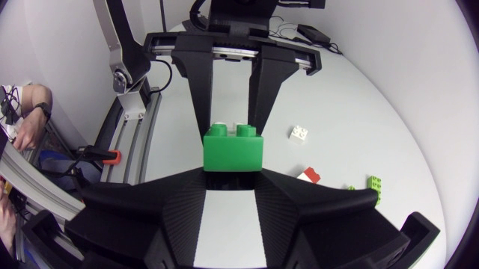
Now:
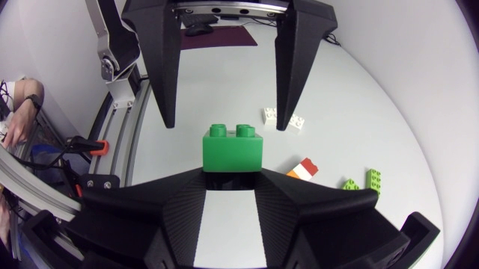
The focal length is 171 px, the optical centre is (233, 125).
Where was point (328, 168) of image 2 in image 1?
[330, 176]
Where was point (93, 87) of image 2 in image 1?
[100, 94]
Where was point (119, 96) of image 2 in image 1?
[130, 107]
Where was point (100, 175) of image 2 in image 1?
[113, 183]
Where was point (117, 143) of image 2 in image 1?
[130, 154]
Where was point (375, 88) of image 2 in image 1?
[377, 96]
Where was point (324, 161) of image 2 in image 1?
[326, 170]
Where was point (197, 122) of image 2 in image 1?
hidden
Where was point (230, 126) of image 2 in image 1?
hidden
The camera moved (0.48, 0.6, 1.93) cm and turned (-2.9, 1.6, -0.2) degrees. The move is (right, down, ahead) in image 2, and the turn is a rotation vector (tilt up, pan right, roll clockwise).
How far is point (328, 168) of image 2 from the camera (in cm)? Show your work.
Match in image 1: (330, 176)
Lens distortion: too large to triangulate
Estimated depth ≈ 28.7 cm
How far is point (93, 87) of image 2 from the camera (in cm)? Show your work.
Match in image 1: (100, 94)
Lens distortion: too large to triangulate
Estimated depth ≈ 118.3 cm
